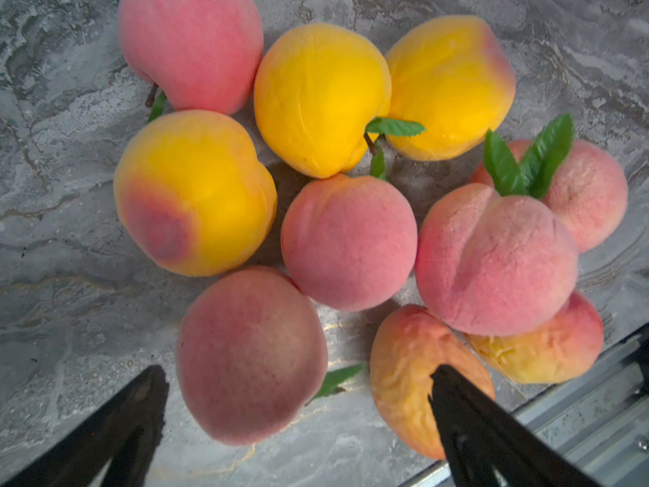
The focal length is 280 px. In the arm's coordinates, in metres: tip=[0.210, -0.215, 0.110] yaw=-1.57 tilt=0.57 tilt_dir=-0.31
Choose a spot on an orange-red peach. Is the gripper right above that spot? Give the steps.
Orange-red peach: pixel (250, 342)
Going straight down, the gripper lands at: (289, 354)
Gap right in the picture ≈ -0.016 m
Gap up in the picture ≈ 0.006 m
Picture right, in the arm's axes = (cos(yaw), sin(yaw)) = (cos(-1.57), sin(-1.57)) = (0.001, -1.000)
Picture up, in the arm's axes = (-sin(yaw), cos(yaw)) = (1.000, 0.001)
Move = gap right × picture right + gap up × picture up = -0.016 × (0.001, -1.000) + 0.006 × (1.000, 0.001) = (0.006, 0.016) m
Goal = tip + move = (0.210, -0.215) + (0.006, 0.016) = (0.216, -0.199) m
Distance to move = √(0.006² + 0.016²) = 0.017 m
Lined up (within 0.02 m)? 0.017 < 0.02, so yes
